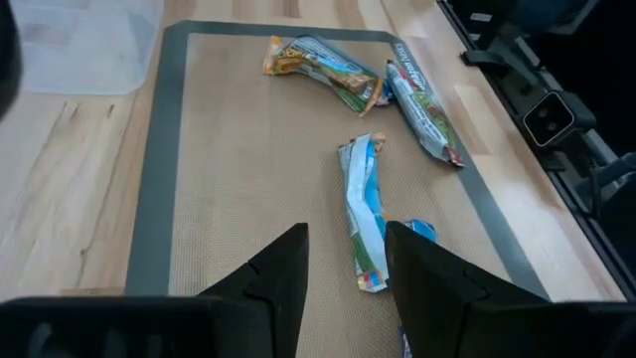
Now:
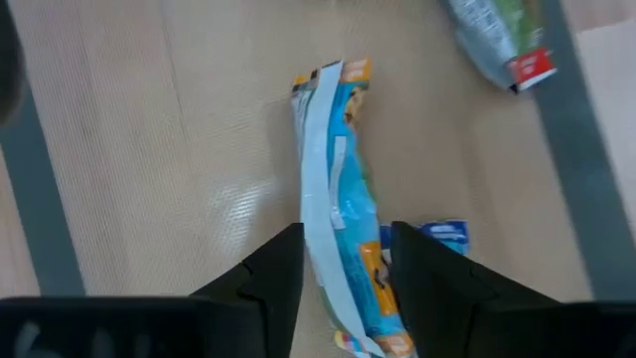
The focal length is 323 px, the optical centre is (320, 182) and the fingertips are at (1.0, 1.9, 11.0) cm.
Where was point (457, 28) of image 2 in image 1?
[419, 138]
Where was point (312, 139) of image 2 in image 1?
[356, 158]
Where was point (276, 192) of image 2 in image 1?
[323, 196]
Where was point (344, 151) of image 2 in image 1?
[373, 164]
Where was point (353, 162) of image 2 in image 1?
[373, 177]
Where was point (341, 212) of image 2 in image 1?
[366, 202]
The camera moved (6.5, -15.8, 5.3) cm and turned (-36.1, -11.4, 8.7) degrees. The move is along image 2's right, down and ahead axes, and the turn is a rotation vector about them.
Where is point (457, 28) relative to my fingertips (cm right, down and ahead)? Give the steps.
Match in image 1: (419, 138)
Lens distortion: small
Without the rotation = (419, 138) rotated by (36.1, 11.4, -8.7) degrees = (525, -186)
Disparity in y = -186 - 28 = -214 px
Pixels from centre = -186 - 182 = -368 px
Depth = (focal length * move down - pixels from centre * move ahead) / disparity = (323 * (-15.8) - (-368) * 5.3) / (-214) = (-5103.4 - (-1950.4)) / (-214) = -3153 / (-214) = 14.7 cm
Right of the camera = (x - centre x) * depth / focal length = (457 - 320) * 14.7 / 323 = 6.2 cm
Down from the camera = (y - centre y) * depth / focal length = (28 - 182) * 14.7 / 323 = -7.0 cm
From the fingertips = (right, down, depth) - fingertips = (6.2, -7.0, 14.7) - (1.0, 1.9, 11.0) = (5.2, -8.9, 3.7) cm
Would the fingertips close on that exact spot? no
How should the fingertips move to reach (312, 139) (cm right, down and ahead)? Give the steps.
Match in image 1: (356, 158)
Lens distortion: small
Without the rotation = (356, 158) rotated by (36.1, 11.4, -8.7) degrees = (423, -116)
Disparity in y = -116 - 139 = -255 px
Pixels from centre = -116 - 182 = -298 px
Depth = (focal length * move down - pixels from centre * move ahead) / disparity = (323 * (-15.8) - (-298) * 5.3) / (-255) = (-5103.4 - (-1579.4)) / (-255) = -3524 / (-255) = 13.8 cm
Right of the camera = (x - centre x) * depth / focal length = (312 - 320) * 13.8 / 323 = -0.3 cm
Down from the camera = (y - centre y) * depth / focal length = (139 - 182) * 13.8 / 323 = -1.8 cm
From the fingertips = (right, down, depth) - fingertips = (-0.3, -1.8, 13.8) - (1.0, 1.9, 11.0) = (-1.3, -3.7, 2.8) cm
Would the fingertips close on that exact spot? no
